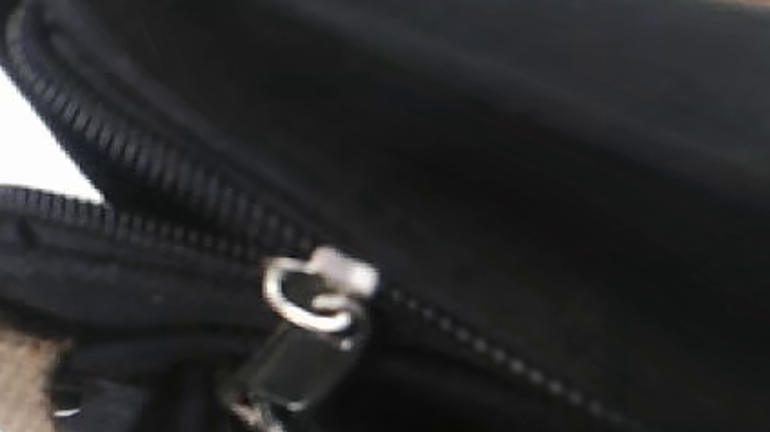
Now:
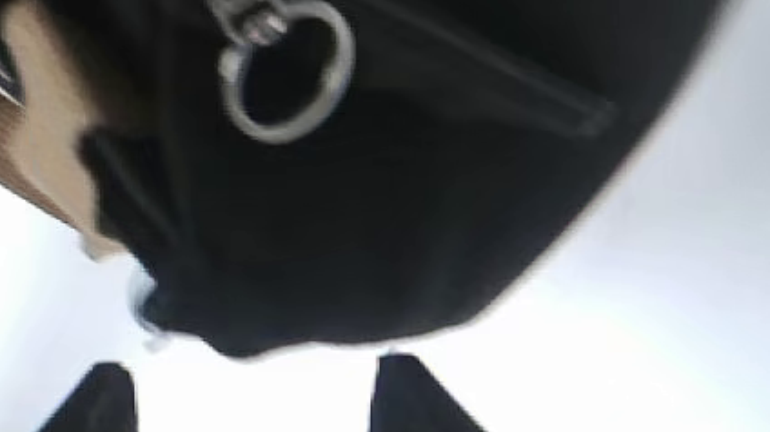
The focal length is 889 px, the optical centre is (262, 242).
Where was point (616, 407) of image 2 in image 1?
out of view
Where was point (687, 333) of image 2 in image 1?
out of view
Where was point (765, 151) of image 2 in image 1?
out of view
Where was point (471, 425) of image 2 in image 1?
on the gripper
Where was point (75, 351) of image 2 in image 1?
out of view
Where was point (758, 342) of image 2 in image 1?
out of view
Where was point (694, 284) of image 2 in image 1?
out of view
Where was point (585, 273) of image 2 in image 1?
out of view
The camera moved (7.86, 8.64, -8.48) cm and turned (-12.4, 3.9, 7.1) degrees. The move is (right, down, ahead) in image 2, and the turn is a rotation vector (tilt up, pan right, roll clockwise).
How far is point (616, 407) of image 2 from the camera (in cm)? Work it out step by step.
Same point in image 1: out of view, so can't triangulate
Depth by eye ≈ 28.9 cm
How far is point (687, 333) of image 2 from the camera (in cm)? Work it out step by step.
Same point in image 1: out of view, so can't triangulate
Depth by eye ≈ 27.5 cm
